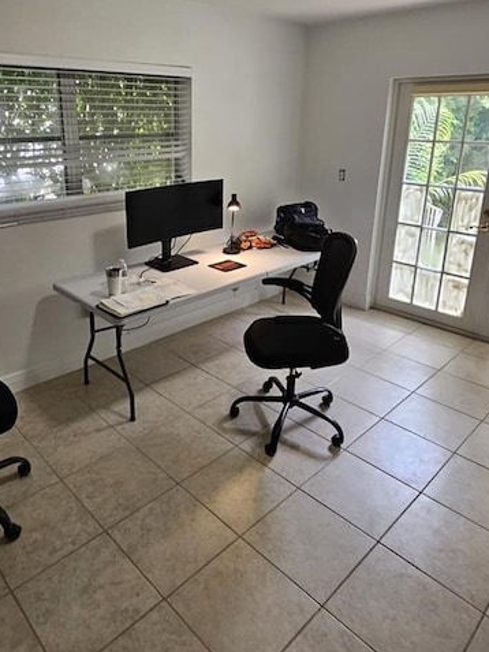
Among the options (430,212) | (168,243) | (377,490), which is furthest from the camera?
(430,212)

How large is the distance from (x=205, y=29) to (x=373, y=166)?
1.72 meters

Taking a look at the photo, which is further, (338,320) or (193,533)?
(338,320)

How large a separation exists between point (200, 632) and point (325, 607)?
443mm

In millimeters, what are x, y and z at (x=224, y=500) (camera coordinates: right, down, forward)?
(-105, 744, 2230)

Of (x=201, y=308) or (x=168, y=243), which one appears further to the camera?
(x=201, y=308)

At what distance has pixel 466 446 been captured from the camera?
2.69 meters

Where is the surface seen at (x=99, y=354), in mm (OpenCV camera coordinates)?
(-1023, 174, 3244)

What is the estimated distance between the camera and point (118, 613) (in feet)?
5.75

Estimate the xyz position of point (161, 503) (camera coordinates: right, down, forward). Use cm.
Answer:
(-38, 75, 219)

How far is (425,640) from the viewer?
5.84 feet

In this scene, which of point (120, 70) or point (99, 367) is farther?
point (99, 367)

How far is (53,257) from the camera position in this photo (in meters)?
2.76

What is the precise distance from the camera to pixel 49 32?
2.30m

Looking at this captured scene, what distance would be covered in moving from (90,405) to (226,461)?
0.91m

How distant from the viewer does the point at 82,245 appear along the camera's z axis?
287 centimetres

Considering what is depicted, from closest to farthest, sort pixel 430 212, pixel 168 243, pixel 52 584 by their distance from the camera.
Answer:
pixel 52 584 → pixel 168 243 → pixel 430 212

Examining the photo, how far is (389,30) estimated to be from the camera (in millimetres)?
3396

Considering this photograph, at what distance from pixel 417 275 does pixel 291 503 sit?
2467mm

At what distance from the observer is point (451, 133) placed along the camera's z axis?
136 inches

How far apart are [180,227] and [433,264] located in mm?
2104

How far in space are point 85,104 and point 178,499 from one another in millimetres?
2227

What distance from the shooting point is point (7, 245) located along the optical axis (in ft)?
8.29
